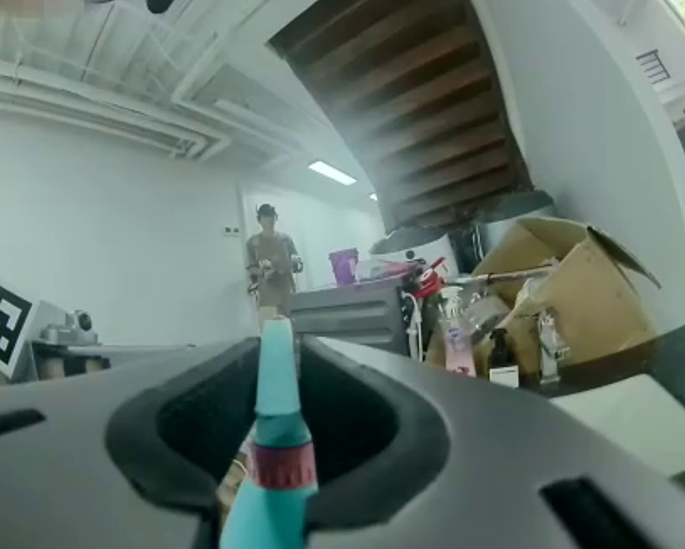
Assess if the spot at x=61, y=209 is at a larger distance from the camera than the spot at x=243, y=261.
No

Assess if the spot at x=337, y=293 is at a larger distance from the camera than the spot at x=505, y=218.
No

Assess if the spot at x=271, y=14 is at a larger distance from the camera than the spot at x=392, y=66.
No

